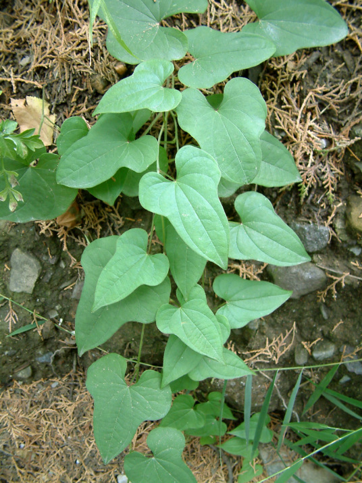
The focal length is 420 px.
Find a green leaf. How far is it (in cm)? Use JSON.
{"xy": [190, 202], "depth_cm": 24.3}
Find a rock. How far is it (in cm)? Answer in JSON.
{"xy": [298, 278], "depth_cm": 32.8}
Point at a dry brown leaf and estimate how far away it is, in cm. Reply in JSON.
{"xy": [34, 117], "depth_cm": 31.4}
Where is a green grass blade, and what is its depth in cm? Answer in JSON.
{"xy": [289, 412], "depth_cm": 31.3}
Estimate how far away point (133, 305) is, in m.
0.282
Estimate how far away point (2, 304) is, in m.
0.329
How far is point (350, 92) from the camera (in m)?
0.325
